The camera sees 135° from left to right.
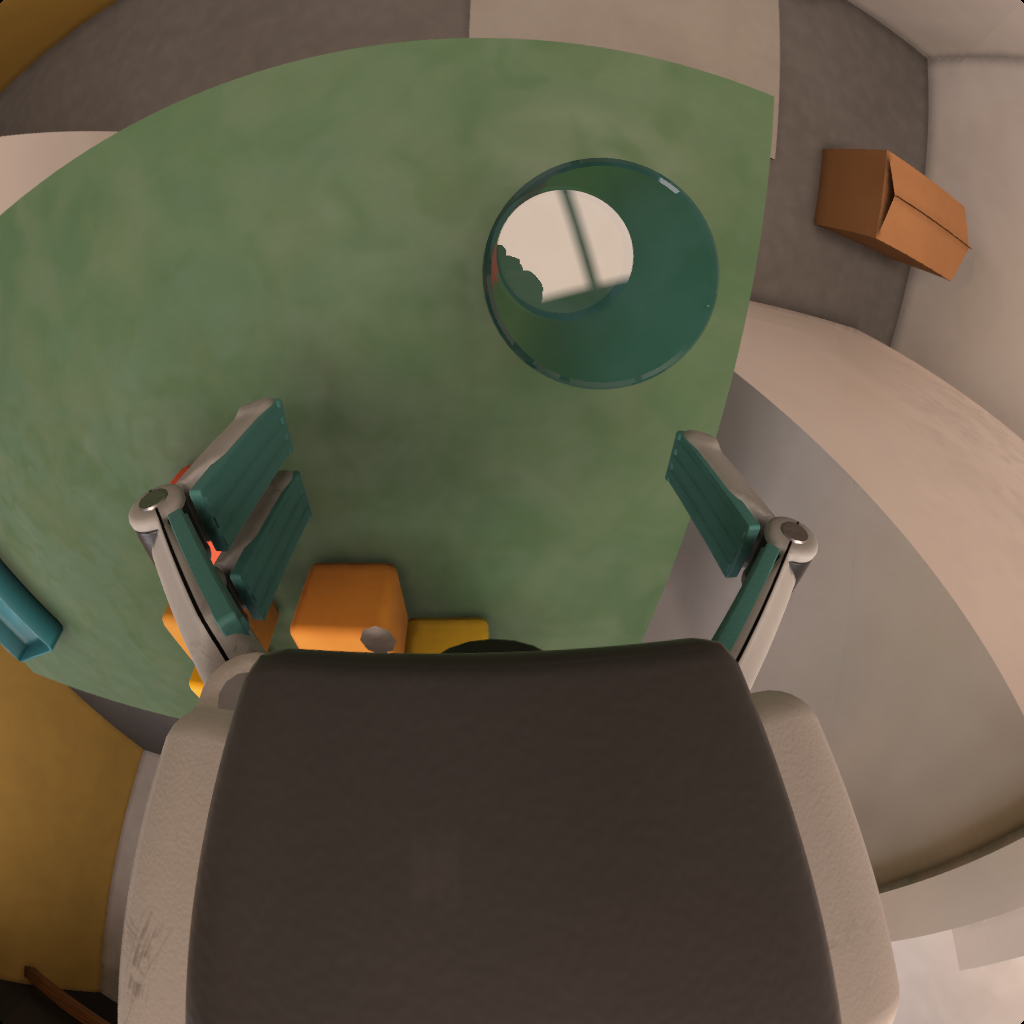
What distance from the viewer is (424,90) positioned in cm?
9.9

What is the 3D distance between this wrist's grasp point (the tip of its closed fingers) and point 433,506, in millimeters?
90

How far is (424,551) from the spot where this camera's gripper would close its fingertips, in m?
0.116

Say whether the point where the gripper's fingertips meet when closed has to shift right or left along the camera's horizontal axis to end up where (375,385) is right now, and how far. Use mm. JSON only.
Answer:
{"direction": "left", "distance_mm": 49}

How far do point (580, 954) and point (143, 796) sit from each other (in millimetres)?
5411

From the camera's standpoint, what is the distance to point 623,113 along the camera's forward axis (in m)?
0.107

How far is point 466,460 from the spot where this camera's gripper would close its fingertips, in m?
0.069

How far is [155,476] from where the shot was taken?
187mm

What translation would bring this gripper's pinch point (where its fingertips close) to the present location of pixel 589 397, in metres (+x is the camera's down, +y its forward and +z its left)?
(-0.032, 0.051, -0.042)

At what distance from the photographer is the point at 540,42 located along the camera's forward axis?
0.088 m

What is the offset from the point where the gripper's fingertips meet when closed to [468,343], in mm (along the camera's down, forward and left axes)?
(-49, 33, 9)

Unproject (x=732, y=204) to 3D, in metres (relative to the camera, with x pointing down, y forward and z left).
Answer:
(-0.123, 0.128, -0.088)

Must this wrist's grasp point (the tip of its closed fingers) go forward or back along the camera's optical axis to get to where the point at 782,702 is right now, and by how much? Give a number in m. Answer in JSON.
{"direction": "back", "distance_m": 0.090}

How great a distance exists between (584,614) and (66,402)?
13.89 inches

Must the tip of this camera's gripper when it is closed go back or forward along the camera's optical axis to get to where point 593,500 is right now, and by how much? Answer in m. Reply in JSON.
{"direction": "forward", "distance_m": 0.087}

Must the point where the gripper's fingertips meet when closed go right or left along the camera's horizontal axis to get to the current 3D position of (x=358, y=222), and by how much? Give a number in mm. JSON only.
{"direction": "left", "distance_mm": 48}

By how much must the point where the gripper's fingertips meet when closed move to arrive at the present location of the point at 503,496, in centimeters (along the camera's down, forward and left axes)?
(1.0, 8.2, -0.4)

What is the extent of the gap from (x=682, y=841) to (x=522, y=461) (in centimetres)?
19.0

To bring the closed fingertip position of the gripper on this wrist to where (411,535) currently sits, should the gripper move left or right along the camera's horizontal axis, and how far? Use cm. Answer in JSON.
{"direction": "left", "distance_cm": 4.4}

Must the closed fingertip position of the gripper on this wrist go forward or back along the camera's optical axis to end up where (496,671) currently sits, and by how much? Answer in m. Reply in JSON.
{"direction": "back", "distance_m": 0.109}
